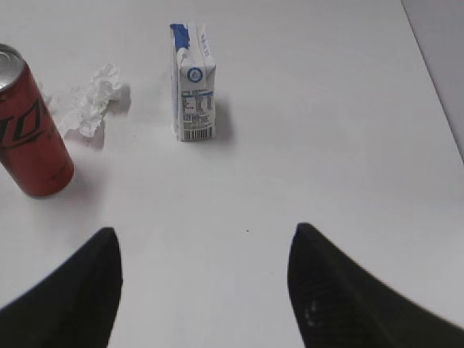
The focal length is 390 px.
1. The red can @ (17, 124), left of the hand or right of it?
Left.
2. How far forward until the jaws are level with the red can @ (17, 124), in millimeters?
190mm.
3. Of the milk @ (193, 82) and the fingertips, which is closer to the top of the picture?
The milk @ (193, 82).
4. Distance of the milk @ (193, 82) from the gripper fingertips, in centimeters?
25.6cm.
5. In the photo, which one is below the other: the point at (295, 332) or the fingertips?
The point at (295, 332).
